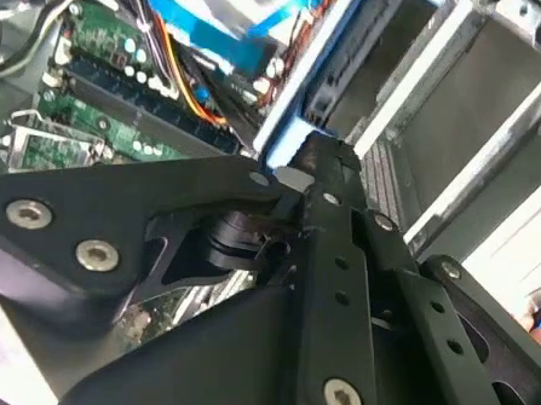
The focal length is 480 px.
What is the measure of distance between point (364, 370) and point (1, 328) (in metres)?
0.051

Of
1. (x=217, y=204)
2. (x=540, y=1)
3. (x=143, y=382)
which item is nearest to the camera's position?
(x=143, y=382)

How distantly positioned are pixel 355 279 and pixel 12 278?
0.181 ft

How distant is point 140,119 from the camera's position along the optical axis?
1.143ft

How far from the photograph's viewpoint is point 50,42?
13.68 inches

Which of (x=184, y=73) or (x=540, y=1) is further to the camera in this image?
(x=184, y=73)

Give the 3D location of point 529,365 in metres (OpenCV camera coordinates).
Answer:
(0.052, 0.033, 0.095)

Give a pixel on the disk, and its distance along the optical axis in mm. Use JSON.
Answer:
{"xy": [333, 50], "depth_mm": 193}

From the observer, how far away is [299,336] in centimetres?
7.1

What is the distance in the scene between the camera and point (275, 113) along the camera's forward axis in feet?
0.691

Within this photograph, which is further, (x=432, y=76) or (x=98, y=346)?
(x=432, y=76)

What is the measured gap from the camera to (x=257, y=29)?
266 mm

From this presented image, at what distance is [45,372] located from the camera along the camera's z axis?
0.212 ft

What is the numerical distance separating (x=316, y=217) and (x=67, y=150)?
1.088 feet

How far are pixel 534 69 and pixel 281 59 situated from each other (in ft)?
0.424

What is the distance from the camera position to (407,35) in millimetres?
180

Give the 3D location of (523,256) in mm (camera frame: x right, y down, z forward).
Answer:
(223, 48, 412)

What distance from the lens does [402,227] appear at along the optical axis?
0.258 meters
